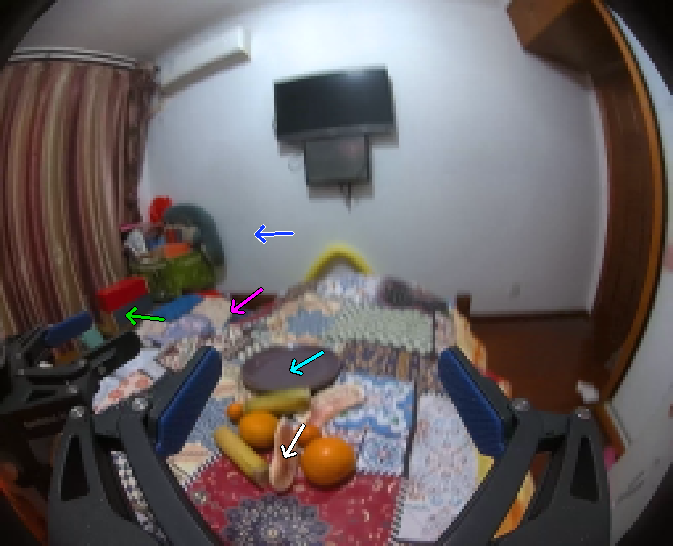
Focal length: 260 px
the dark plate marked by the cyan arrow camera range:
48.1 cm
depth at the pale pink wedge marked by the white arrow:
26.0 cm
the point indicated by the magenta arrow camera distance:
114.6 cm
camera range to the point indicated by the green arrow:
95.9 cm
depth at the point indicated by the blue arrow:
173.3 cm
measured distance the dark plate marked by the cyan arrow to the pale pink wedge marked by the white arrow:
22.5 cm
